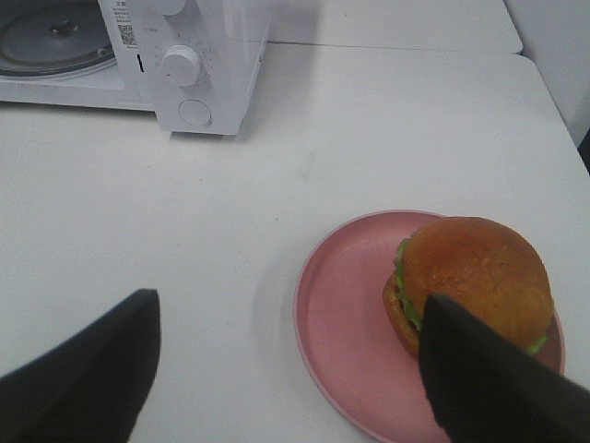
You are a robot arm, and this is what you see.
Operator: Where in the image can you see the white table? Format: JSON
Robot: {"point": [230, 221]}
Operator: How far is pixel (x=208, y=360) from where the picture was taken, in millimetres? Roughly is fine. Format: JSON
Robot: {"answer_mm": 361}
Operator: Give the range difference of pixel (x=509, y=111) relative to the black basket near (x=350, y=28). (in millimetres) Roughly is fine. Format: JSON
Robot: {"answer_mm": null}
Operator: Find a shallow pink plate and give the pixel. Format: JSON
Robot: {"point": [346, 341]}
Operator: Work out how far the round burger is from the camera's viewpoint. (in millimetres) Roughly is fine. Format: JSON
Robot: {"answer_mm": 293}
Operator: Can you see a white microwave? Format: JSON
Robot: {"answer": true}
